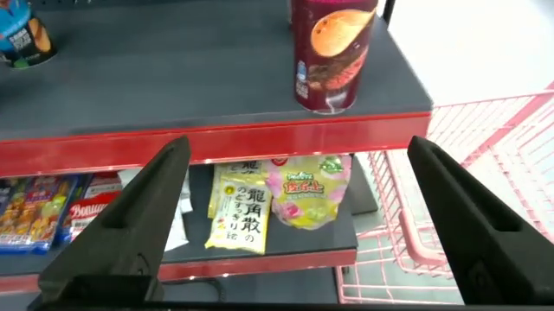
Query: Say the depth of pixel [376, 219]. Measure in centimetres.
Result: 115.4
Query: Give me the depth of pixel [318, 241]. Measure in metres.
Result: 0.634
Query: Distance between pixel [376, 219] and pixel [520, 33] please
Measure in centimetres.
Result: 210.5
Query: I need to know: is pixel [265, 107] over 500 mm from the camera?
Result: no
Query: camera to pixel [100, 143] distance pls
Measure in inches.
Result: 11.2
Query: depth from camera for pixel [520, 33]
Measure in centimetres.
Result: 210.3
